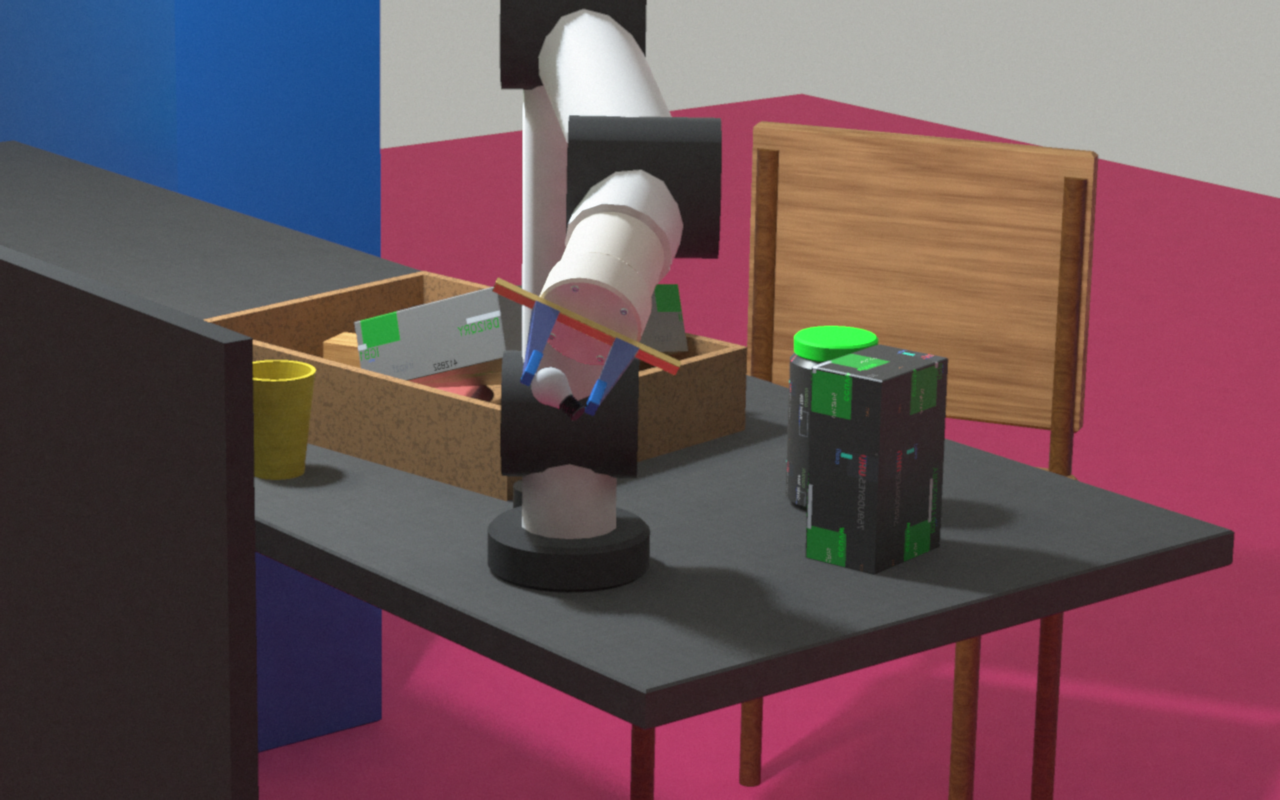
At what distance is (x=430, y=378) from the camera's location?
108.55 inches

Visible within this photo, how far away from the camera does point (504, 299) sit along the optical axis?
2682 mm

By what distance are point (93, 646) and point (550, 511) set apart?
0.434m

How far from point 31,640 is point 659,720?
0.428m

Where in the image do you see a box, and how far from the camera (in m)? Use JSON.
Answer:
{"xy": [876, 458], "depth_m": 2.443}

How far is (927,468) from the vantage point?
250.1cm

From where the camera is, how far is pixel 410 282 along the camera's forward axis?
120.42 inches

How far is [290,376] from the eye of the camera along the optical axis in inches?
106.49

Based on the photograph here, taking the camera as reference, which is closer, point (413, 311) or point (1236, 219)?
point (413, 311)

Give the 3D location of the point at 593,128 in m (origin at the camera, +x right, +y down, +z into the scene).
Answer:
(-0.031, -0.179, 2.146)

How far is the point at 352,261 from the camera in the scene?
3.447m

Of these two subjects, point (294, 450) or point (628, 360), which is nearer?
point (628, 360)

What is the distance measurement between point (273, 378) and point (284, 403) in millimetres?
58

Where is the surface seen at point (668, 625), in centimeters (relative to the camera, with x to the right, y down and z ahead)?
(2.1, 16.3, 234.8)

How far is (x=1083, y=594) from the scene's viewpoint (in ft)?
8.175

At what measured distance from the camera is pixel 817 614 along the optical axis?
2377mm

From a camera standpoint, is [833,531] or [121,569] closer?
[121,569]

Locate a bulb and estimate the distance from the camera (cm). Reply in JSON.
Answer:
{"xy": [556, 392], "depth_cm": 199.9}

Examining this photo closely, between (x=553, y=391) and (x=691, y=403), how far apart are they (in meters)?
0.793
